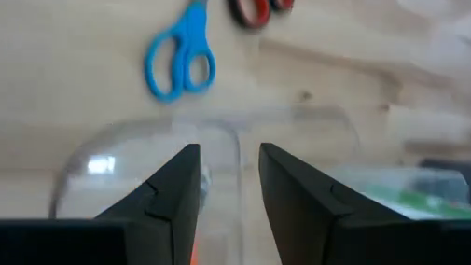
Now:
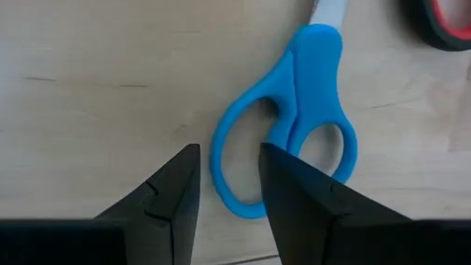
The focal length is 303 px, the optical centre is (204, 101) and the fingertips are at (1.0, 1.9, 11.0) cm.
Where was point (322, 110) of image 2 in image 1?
[199, 45]
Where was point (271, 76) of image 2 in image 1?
[177, 25]
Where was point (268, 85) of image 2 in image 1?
[175, 28]
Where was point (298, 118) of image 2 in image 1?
[188, 49]
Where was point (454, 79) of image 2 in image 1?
[254, 48]
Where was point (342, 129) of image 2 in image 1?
[208, 57]
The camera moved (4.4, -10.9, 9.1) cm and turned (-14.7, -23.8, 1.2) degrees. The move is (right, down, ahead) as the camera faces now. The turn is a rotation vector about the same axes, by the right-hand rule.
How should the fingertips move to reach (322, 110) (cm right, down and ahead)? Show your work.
In image 1: (199, 45)
Lens distortion: small
With the camera's turn undone = (199, 45) rotated by (14.7, 23.8, -1.2) degrees = (336, -53)
Disparity in y = -53 - 110 = -163 px
Pixels from centre = -53 - 101 = -154 px
Depth = (focal length * move down - pixels from centre * move ahead) / disparity = (303 * (-10.9) - (-154) * 9.1) / (-163) = (-3302.7 - (-1401.4)) / (-163) = -1901.3 / (-163) = 11.7 cm
Right of the camera = (x - centre x) * depth / focal length = (322 - 204) * 11.7 / 303 = 4.6 cm
Down from the camera = (y - centre y) * depth / focal length = (110 - 101) * 11.7 / 303 = 0.3 cm
From the fingertips = (right, down, depth) - fingertips = (4.6, 0.3, 11.7) - (1.0, 1.9, 11.0) = (3.6, -1.6, 0.7) cm
Between the fingers? maybe
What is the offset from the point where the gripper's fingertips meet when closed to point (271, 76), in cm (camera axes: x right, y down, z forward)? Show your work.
In image 1: (177, 25)
Lens distortion: small
With the camera's turn undone = (177, 25) rotated by (14.7, 23.8, -1.2) degrees = (309, -74)
Disparity in y = -74 - 76 = -150 px
Pixels from centre = -74 - 101 = -175 px
Depth = (focal length * move down - pixels from centre * move ahead) / disparity = (303 * (-10.9) - (-175) * 9.1) / (-150) = (-3302.7 - (-1592.5)) / (-150) = -1710.2 / (-150) = 11.4 cm
Right of the camera = (x - centre x) * depth / focal length = (271 - 204) * 11.4 / 303 = 2.5 cm
Down from the camera = (y - centre y) * depth / focal length = (76 - 101) * 11.4 / 303 = -0.9 cm
From the fingertips = (right, down, depth) - fingertips = (2.5, -0.9, 11.4) - (1.0, 1.9, 11.0) = (1.5, -2.8, 0.4) cm
Between the fingers? no
